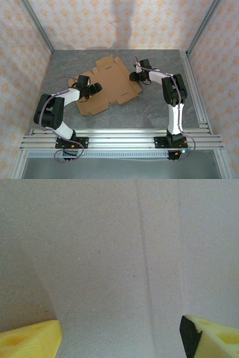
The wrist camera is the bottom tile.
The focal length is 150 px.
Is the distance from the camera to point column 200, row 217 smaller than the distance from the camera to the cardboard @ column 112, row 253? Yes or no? no
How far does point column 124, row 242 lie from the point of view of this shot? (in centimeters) 11.8 cm
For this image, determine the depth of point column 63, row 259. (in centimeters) 9.6 cm
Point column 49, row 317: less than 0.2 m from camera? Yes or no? yes
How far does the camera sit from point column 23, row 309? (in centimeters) 8.7 cm
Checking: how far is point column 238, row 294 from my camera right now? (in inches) 9.0 in
